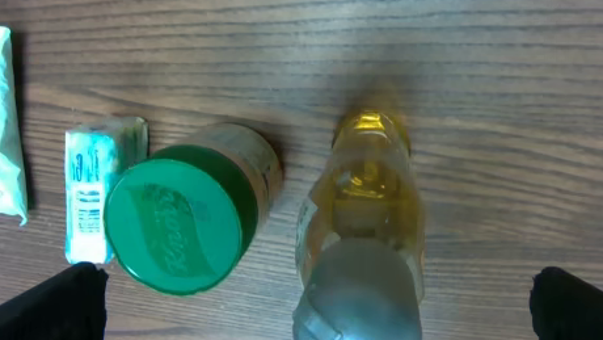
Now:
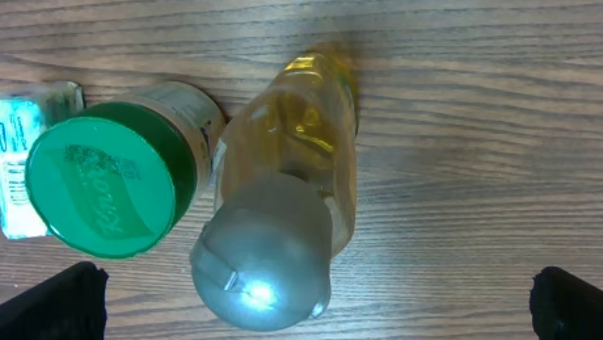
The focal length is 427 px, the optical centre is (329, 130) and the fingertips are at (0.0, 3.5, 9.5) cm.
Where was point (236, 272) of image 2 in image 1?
[341, 335]
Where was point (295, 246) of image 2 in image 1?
[390, 311]
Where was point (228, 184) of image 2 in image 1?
[317, 243]
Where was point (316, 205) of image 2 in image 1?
[404, 273]
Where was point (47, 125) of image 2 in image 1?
[119, 159]
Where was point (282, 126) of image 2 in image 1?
[364, 189]
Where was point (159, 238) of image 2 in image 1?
[221, 278]
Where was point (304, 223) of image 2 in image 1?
[396, 290]
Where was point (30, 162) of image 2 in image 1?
[110, 196]
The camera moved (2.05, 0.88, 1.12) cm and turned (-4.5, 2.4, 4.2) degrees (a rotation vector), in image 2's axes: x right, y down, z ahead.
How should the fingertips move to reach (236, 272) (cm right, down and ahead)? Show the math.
Match in image 1: (341, 335)
Lens distortion: small
Without the rotation = (341, 335) rotated by (4.5, -2.4, -4.2) degrees = (336, 294)
Parallax in x = 336 - 236 = 100 px
Pixels from centre = 336 - 329 = 7 px
Depth = (focal length × move right - pixels from centre × move ahead) / parallax = (427 × 2.05 - 7 × 1.12) / 100 = (875.35 - 7.84) / 100 = 867.51 / 100 = 8.7 cm
Right of the camera = (x - centre x) × depth / focal length = (236 - 329) × 8.7 / 427 = -1.9 cm
Down from the camera = (y - centre y) × depth / focal length = (272 - 130) × 8.7 / 427 = 2.9 cm
From the fingertips = (right, down, depth) - fingertips = (-1.9, 2.9, 8.7) - (0.0, 3.5, 9.5) = (-1.9, -0.6, -0.8) cm
Is that point where the fingertips would close? yes
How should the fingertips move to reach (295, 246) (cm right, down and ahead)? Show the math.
Match in image 1: (390, 311)
Lens distortion: small
Without the rotation = (390, 311) rotated by (4.5, -2.4, -4.2) degrees = (382, 268)
Parallax in x = 382 - 295 = 87 px
Pixels from centre = 382 - 329 = 53 px
Depth = (focal length × move right - pixels from centre × move ahead) / parallax = (427 × 2.05 - 53 × 1.12) / 87 = (875.35 - 59.36) / 87 = 815.99 / 87 = 9.4 cm
Right of the camera = (x - centre x) × depth / focal length = (295 - 329) × 9.4 / 427 = -0.7 cm
Down from the camera = (y - centre y) × depth / focal length = (246 - 130) × 9.4 / 427 = 2.6 cm
From the fingertips = (right, down, depth) - fingertips = (-0.7, 2.6, 9.4) - (0.0, 3.5, 9.5) = (-0.7, -0.9, -0.1) cm
Is that point where the fingertips would close? yes
